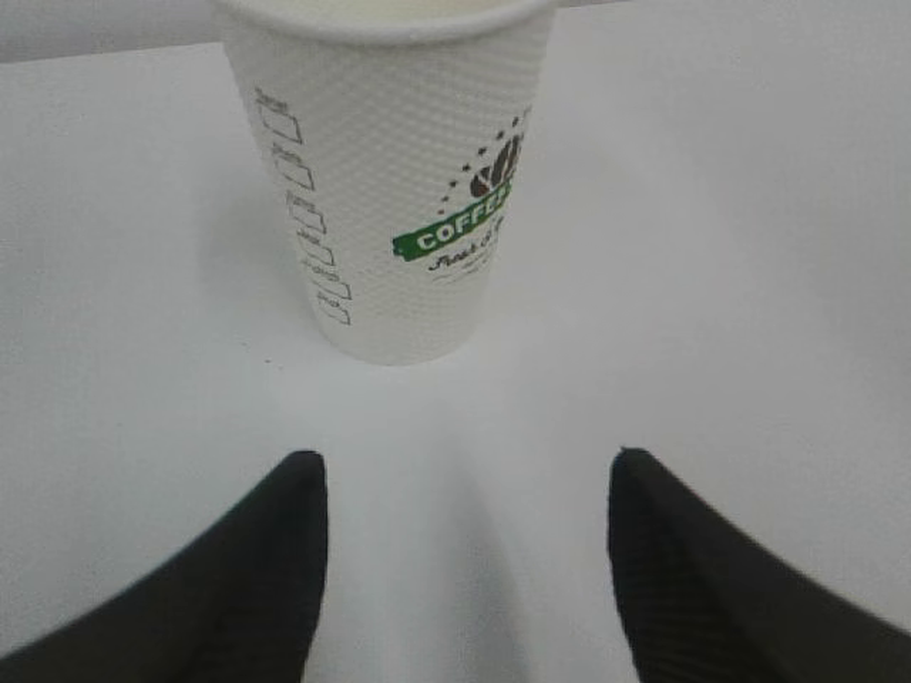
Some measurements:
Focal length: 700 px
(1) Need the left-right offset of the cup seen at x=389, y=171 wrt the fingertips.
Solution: left 0.017 meters
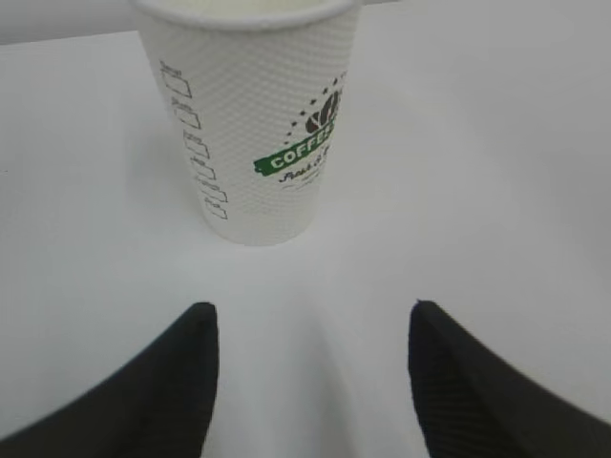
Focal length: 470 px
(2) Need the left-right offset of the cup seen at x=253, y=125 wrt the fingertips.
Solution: left 0.020 meters
